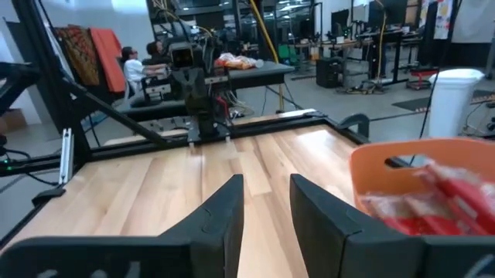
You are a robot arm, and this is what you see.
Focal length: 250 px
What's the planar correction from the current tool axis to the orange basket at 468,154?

Right 28.7 cm; down 7.8 cm.

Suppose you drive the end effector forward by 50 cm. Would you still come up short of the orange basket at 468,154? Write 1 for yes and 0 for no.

0

